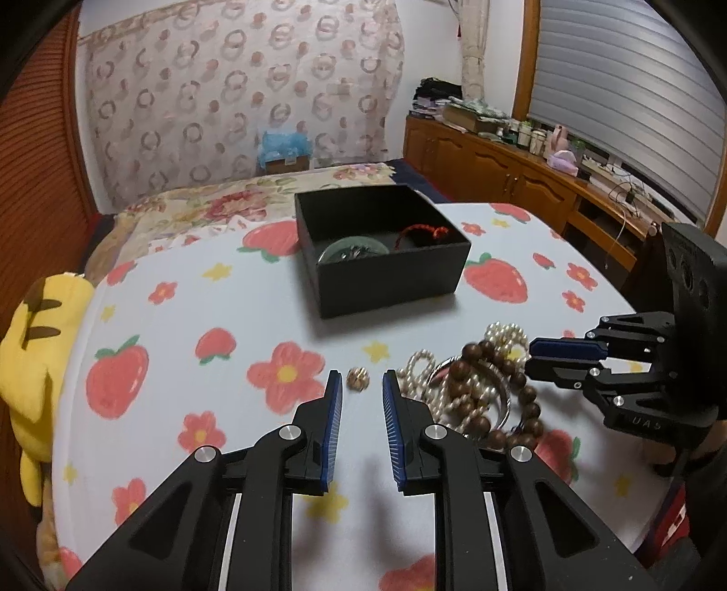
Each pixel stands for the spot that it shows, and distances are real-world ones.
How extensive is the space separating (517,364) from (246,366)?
20.6cm

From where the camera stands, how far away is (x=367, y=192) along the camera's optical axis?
281 millimetres

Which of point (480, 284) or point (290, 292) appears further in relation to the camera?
point (480, 284)

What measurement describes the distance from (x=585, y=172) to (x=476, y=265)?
1515 mm

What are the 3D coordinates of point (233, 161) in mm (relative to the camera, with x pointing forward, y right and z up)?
(1633, -923, 1050)

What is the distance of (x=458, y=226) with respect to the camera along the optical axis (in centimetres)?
34.7

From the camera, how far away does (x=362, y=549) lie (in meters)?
0.109

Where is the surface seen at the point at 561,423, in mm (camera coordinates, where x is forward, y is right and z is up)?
(160, 152, -87)

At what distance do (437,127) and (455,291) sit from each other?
1911 mm

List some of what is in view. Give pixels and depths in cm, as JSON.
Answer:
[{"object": "black box", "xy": [382, 255], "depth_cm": 19.1}, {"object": "small gold charm", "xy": [358, 378], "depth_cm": 18.2}]

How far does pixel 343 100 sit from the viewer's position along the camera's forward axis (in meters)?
1.603

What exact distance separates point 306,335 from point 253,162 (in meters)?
1.994

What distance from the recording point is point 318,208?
0.274m

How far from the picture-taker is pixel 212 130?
1.403m

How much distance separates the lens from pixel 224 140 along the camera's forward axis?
1497 millimetres

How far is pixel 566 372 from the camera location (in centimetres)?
13.6

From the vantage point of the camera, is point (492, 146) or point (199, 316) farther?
point (492, 146)

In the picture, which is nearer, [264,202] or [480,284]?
[480,284]
